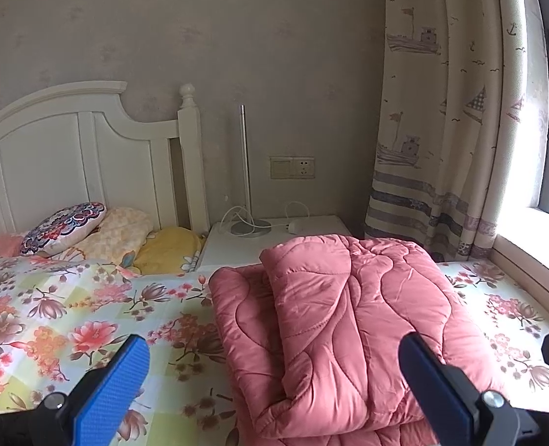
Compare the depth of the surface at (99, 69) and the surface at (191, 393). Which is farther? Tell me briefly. The surface at (99, 69), by depth.
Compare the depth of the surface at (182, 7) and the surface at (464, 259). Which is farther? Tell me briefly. The surface at (182, 7), by depth.
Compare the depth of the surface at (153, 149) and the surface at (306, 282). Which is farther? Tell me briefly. The surface at (153, 149), by depth.
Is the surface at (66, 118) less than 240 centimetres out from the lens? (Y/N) Y
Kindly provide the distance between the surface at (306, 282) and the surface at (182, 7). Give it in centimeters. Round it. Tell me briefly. Looks like 120 centimetres.
